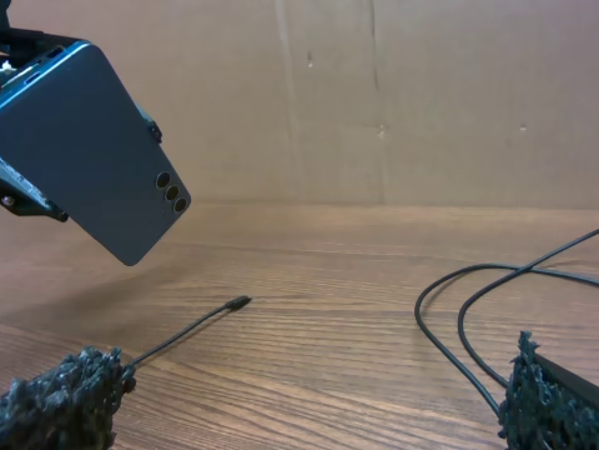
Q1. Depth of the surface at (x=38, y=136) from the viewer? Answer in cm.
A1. About 21.9 cm from the camera.

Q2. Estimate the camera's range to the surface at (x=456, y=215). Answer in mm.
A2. It's about 575 mm away.

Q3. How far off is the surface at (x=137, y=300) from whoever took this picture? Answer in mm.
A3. It's about 498 mm away.

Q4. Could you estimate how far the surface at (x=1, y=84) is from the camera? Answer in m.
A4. About 0.280 m.

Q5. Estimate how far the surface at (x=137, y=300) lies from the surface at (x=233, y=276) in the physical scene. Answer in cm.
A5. I'd say 11.8 cm.

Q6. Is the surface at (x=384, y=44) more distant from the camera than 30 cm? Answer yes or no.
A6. Yes

